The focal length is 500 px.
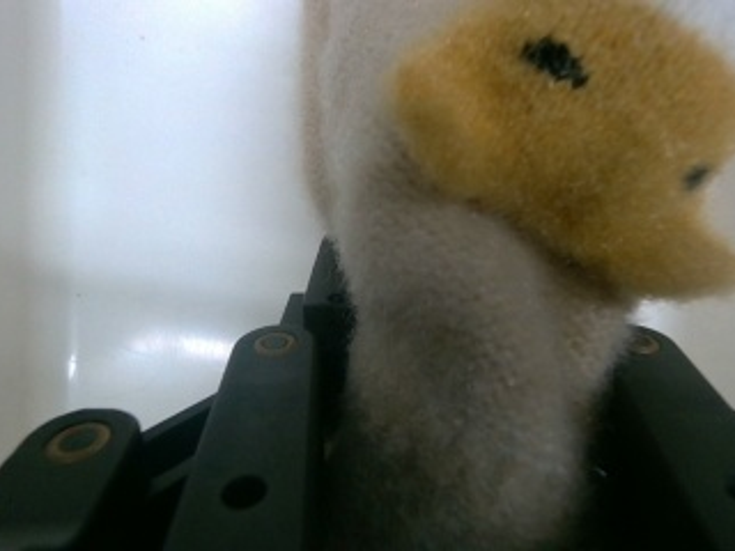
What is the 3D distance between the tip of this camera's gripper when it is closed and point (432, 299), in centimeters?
4.4

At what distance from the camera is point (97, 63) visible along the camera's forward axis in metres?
0.118

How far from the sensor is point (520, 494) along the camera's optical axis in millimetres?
65

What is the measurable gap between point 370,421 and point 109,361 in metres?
0.086

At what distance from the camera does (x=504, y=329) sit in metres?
0.066

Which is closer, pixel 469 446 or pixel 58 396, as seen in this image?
pixel 469 446

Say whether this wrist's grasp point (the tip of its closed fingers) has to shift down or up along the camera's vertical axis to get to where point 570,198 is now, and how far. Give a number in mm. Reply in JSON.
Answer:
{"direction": "up", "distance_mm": 17}

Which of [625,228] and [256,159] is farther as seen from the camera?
[256,159]

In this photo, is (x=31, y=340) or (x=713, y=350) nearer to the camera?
(x=31, y=340)

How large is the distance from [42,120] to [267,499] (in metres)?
0.109

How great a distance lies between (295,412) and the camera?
65mm

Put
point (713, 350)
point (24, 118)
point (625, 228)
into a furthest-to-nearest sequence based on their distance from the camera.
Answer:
point (713, 350), point (24, 118), point (625, 228)

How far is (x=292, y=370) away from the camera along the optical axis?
0.242 ft

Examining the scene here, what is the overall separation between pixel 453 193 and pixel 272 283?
0.075 meters

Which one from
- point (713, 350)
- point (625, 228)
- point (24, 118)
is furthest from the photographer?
point (713, 350)

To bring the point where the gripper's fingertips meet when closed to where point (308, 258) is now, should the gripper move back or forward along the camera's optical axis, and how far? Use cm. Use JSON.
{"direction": "forward", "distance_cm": 2.1}

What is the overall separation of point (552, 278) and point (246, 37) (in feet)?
0.318

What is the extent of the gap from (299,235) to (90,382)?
65 millimetres

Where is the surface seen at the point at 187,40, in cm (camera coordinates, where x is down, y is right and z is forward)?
(-5.7, -4.3, 12.1)

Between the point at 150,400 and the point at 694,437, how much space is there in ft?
0.401

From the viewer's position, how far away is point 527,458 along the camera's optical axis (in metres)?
0.065

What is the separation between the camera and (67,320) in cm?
12.6

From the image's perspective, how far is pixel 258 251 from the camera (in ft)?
0.429

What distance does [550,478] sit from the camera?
0.065 metres

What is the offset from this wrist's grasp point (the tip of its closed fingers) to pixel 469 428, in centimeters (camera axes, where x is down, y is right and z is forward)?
(1.4, -0.2, -4.5)

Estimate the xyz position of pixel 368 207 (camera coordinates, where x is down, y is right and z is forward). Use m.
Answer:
(-0.010, 0.000, 0.073)

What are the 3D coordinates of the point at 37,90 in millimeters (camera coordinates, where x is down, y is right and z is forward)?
(-42, -75, 116)
